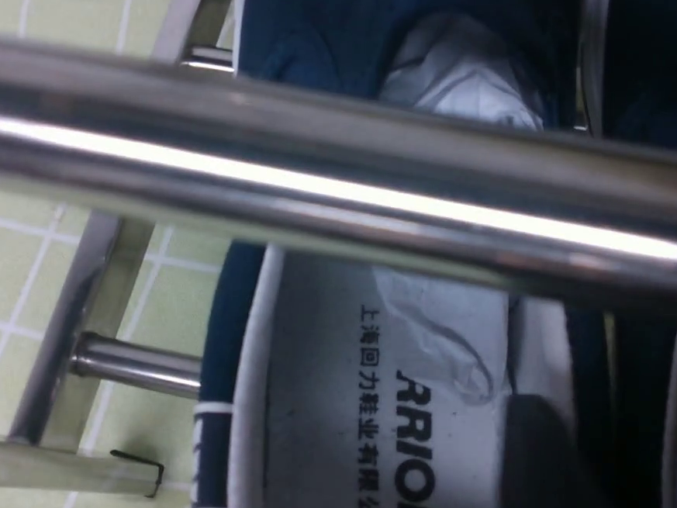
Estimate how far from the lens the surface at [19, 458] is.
Around 16.8 centimeters.
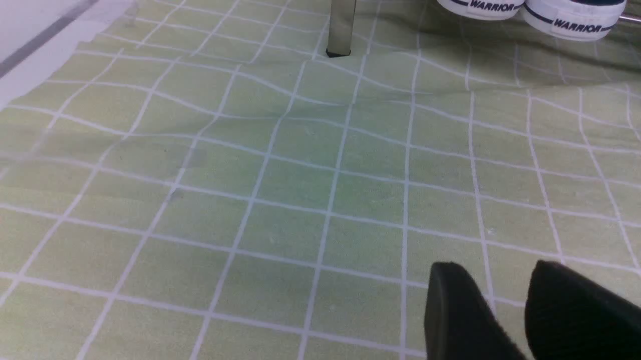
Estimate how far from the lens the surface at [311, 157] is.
Around 31.1 centimeters.
